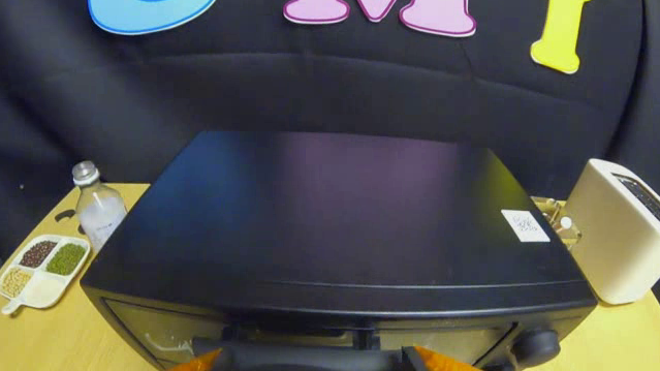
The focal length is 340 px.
**need distance the spot at (229, 4) to the round knob at (536, 346)**
669 millimeters.

**What distance is the spot at (572, 128) from the camera at?**
668 millimeters.

**Tell me if the round knob at (536, 346) is farther away than the spot at (530, 103). (Y/N)**
N.

**Does the black toaster oven at (335, 221) sit beyond the 300 millimeters mark from the camera? (Y/N)**
N.

**Could you tell me how far apart the dark bar handle at (317, 370) and the black toaster oven at (335, 221) really are?**
104 millimeters.

**What's farther from the viewpoint: the spot at (242, 297) or the dark bar handle at (317, 370)?**
The spot at (242, 297).

**Along the viewing direction, how far away is the spot at (229, 4)?**
503 millimeters.

